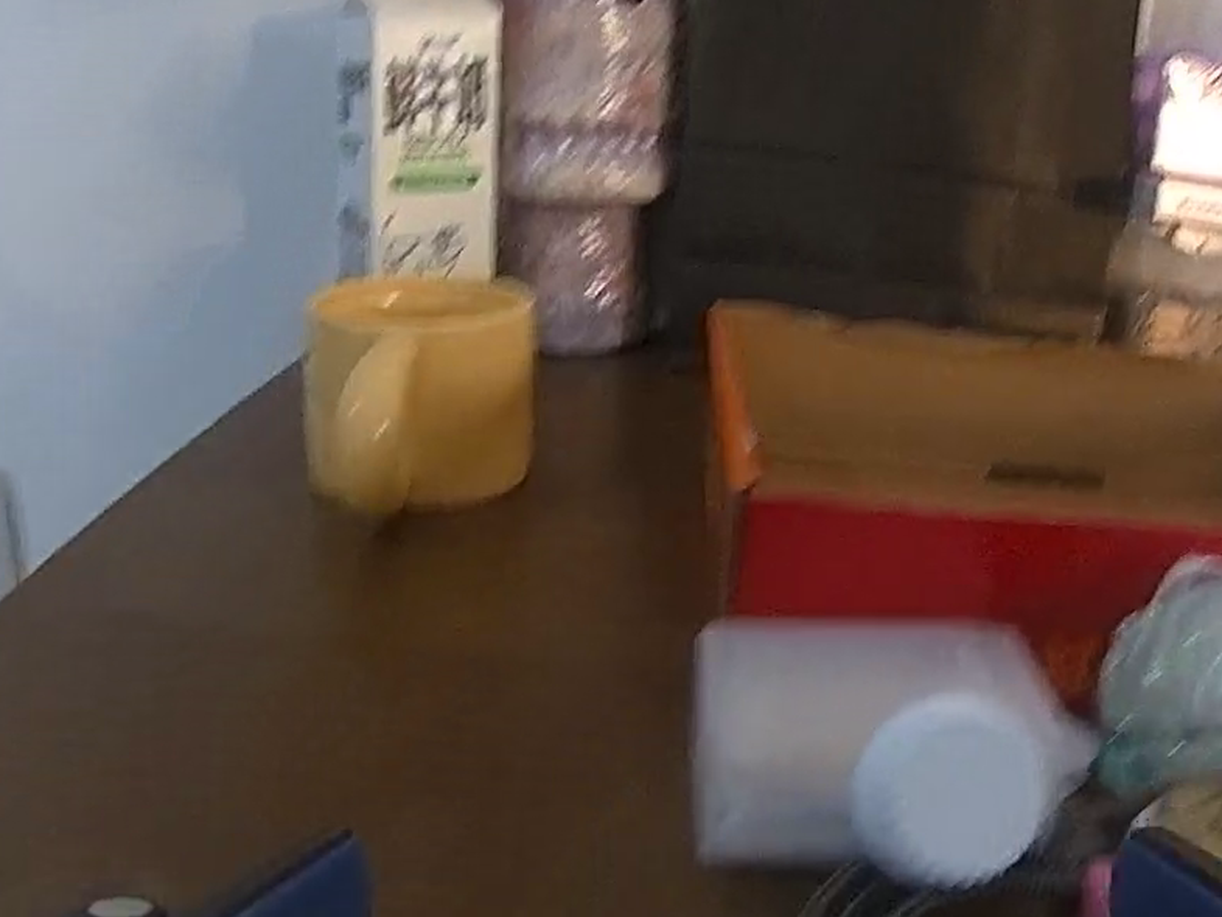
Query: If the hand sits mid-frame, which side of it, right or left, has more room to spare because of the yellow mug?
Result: Right.
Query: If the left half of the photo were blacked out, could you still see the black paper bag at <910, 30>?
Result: Yes.
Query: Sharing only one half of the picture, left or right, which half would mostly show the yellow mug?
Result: Left.
